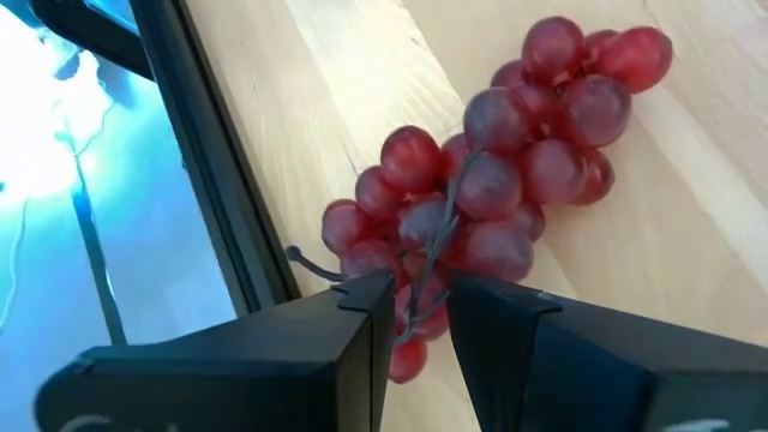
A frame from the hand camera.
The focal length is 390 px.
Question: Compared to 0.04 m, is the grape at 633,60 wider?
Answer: No

